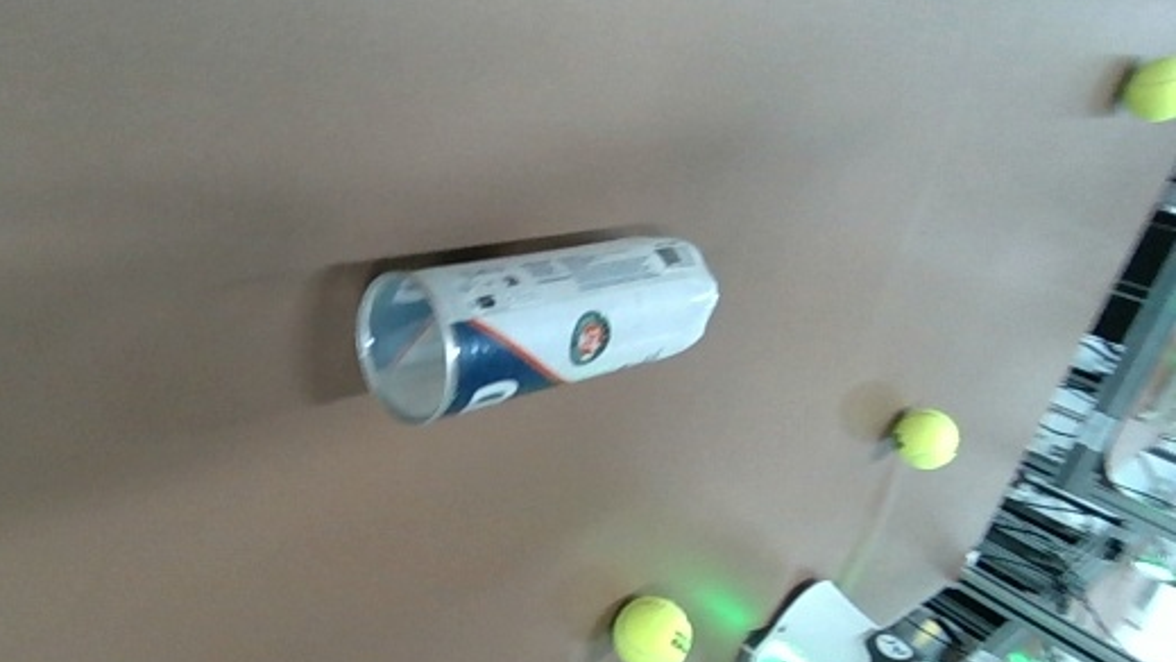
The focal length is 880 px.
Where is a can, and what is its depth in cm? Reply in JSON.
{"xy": [467, 336], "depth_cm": 41.2}
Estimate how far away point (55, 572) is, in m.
0.40
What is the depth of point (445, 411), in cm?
42.4
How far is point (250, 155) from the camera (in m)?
0.37
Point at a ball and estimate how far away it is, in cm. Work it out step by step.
Location: (649, 626)
Endpoints: (612, 635), (692, 635)
Apparent span = 692 - 612 = 80 px
Actual span ~ 6.7 cm
Distance = focal length * actual span / apparent span = 880 * 6.7 / 80 = 73.7 cm
